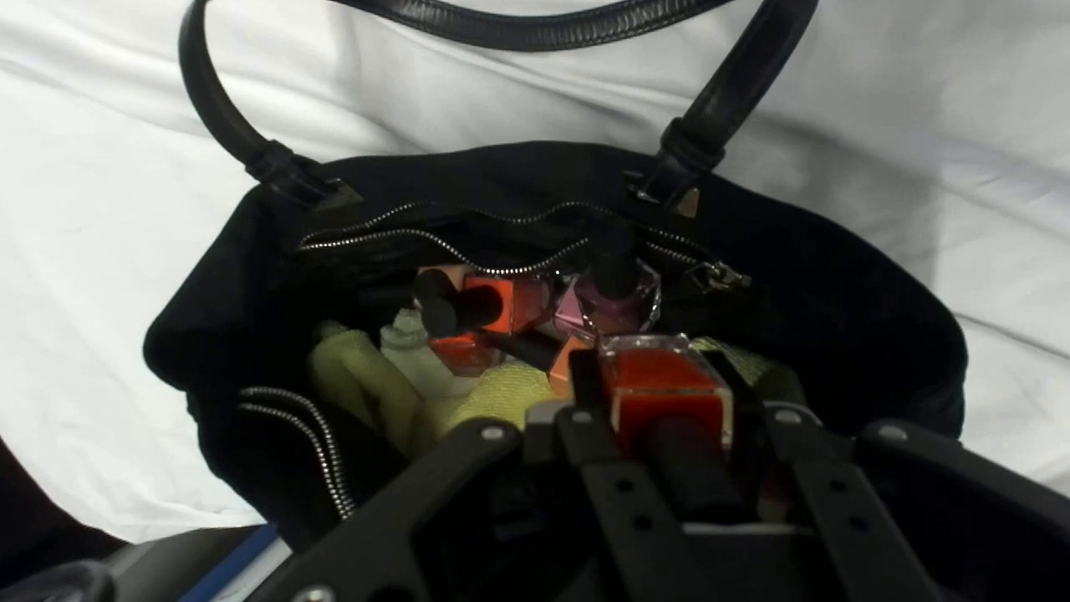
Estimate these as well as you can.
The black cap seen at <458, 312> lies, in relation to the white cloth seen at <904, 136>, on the left side of it in the image.
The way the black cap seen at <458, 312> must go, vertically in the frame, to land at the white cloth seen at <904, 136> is up.
